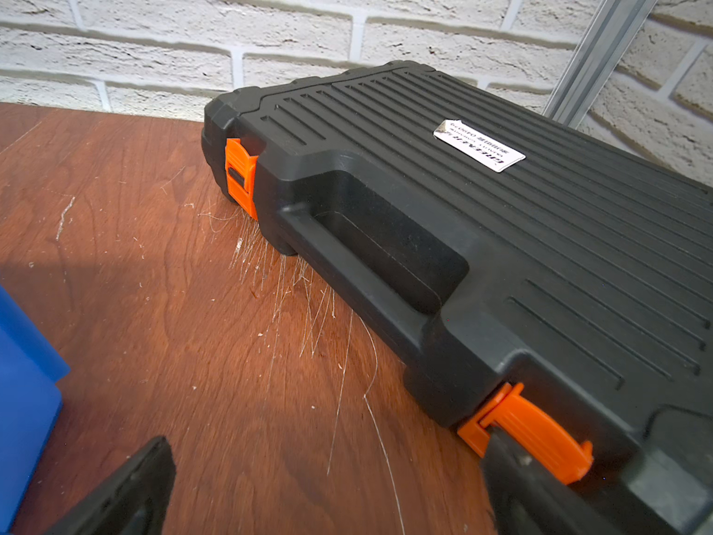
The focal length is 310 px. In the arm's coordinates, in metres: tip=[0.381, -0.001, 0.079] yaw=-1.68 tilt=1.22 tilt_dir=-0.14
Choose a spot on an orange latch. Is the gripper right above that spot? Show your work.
Orange latch: pixel (566, 458)
Where the gripper would land: (312, 500)
Error right in the picture ~ 0.091 m
Error up in the picture ~ 0.003 m
Picture right, in the arm's axes = (cos(yaw), sin(yaw)) = (cos(-1.68), sin(-1.68)) = (-0.109, -0.994)
Picture up, in the arm's axes = (-sin(yaw), cos(yaw)) = (0.994, -0.109)
Move = error right * picture right + error up * picture up = 0.091 * (-0.109, -0.994) + 0.003 * (0.994, -0.109) = (-0.007, -0.091) m
Target = tip + move = (0.381, -0.001) + (-0.007, -0.091) = (0.374, -0.092) m
Length of the move = sqrt((-0.007)**2 + (-0.091)**2) = 0.091 m
Lined up (within 0.02 m)? 0.091 >= 0.02, so no
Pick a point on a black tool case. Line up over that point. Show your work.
Black tool case: pixel (582, 276)
Where the gripper would land: (312, 500)
Error right in the picture ~ 0.131 m
Error up in the picture ~ 0.076 m
Picture right, in the arm's axes = (cos(yaw), sin(yaw)) = (cos(-1.68), sin(-1.68)) = (-0.109, -0.994)
Picture up, in the arm's axes = (-sin(yaw), cos(yaw)) = (0.994, -0.109)
Move = error right * picture right + error up * picture up = 0.131 * (-0.109, -0.994) + 0.076 * (0.994, -0.109) = (0.061, -0.138) m
Target = tip + move = (0.381, -0.001) + (0.061, -0.138) = (0.442, -0.139) m
Length of the move = sqrt(0.061**2 + (-0.138)**2) = 0.151 m
Lined up before the move (within 0.02 m)? 0.151 >= 0.02, so no
